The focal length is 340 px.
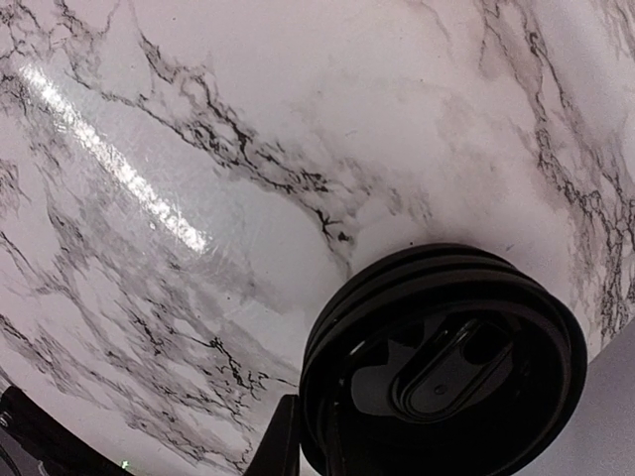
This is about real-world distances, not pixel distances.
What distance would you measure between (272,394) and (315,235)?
0.249 ft

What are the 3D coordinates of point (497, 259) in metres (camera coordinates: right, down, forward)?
(0.069, 0.009, 0.113)

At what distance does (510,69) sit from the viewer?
9.6cm

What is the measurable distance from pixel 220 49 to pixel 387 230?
82 millimetres

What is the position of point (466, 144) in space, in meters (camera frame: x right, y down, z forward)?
(0.053, -0.031, 0.105)

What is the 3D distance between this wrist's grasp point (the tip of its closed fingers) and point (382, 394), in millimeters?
27

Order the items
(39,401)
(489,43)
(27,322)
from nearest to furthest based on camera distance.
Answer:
(489,43)
(27,322)
(39,401)

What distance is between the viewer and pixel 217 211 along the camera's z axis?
0.113 m

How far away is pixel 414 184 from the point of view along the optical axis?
11.0cm

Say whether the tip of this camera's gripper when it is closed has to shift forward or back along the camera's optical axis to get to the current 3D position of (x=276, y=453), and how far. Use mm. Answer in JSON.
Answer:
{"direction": "back", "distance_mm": 30}

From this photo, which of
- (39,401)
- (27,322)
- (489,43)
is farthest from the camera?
(39,401)

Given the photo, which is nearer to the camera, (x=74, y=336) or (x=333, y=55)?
(x=333, y=55)

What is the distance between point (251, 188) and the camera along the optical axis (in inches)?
4.34

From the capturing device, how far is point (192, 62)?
0.316 ft

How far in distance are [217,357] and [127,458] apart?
0.123 meters

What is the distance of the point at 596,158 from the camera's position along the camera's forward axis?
0.343ft

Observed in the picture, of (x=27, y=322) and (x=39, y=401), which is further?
(x=39, y=401)

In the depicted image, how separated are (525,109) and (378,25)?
0.060 meters

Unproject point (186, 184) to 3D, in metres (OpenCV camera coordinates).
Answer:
(-0.042, -0.017, 0.110)

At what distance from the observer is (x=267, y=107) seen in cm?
10.2

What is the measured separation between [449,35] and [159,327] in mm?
154

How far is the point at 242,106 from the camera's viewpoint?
0.333 feet

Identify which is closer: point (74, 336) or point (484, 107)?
point (484, 107)

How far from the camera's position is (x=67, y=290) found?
0.123 meters

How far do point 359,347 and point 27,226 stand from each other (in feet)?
0.468

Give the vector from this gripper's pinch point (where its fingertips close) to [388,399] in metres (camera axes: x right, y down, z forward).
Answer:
(0.026, 0.004, 0.012)

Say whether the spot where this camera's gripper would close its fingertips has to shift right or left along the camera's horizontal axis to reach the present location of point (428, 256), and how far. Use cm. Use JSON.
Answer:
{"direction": "right", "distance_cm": 3.9}
